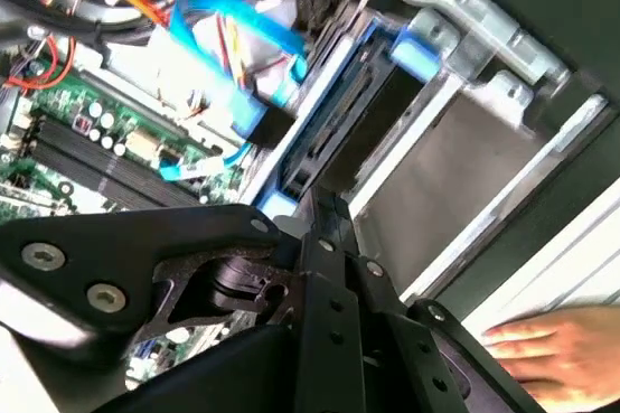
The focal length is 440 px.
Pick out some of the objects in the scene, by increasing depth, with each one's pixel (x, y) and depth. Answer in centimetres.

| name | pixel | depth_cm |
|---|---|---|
| black cable | [140, 35] | 24.3 |
| green circuit board | [72, 99] | 29.5 |

